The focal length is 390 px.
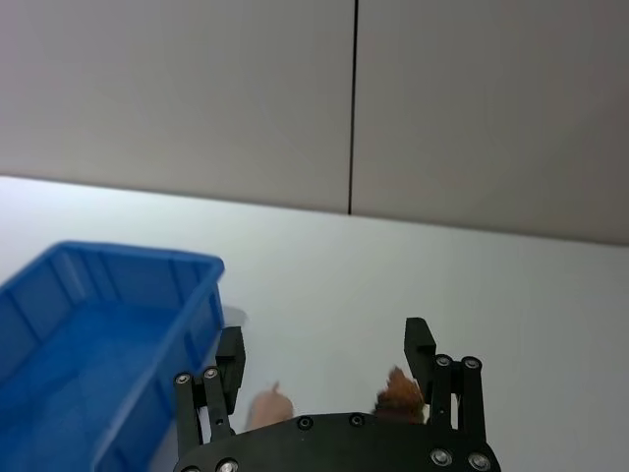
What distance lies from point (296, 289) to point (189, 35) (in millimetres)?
340

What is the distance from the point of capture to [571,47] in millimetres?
384

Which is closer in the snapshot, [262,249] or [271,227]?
[262,249]

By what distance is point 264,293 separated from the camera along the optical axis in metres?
0.418

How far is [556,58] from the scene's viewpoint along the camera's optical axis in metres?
0.392

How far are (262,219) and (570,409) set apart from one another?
0.396 m

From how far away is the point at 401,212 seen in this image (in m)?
0.537

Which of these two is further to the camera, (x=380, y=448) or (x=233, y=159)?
(x=233, y=159)

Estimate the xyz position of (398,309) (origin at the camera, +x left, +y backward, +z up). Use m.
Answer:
(-0.087, -0.395, -0.074)

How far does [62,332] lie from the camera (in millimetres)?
371

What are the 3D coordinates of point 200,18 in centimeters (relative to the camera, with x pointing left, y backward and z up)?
(13.4, -46.1, 26.2)

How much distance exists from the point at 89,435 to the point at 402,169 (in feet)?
1.401

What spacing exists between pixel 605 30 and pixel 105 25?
0.569m

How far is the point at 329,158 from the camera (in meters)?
0.519

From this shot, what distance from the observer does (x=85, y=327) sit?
1.236 feet

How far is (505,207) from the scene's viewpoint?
0.494 m

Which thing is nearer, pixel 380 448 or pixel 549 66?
pixel 380 448

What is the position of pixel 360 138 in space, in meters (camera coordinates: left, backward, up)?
(-0.060, -0.493, 0.125)

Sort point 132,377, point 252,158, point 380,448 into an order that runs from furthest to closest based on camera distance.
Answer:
1. point 252,158
2. point 132,377
3. point 380,448

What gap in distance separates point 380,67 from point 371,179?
0.141 meters

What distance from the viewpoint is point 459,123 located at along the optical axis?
452mm

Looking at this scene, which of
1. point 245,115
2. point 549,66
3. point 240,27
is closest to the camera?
point 549,66

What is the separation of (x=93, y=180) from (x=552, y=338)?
678 millimetres
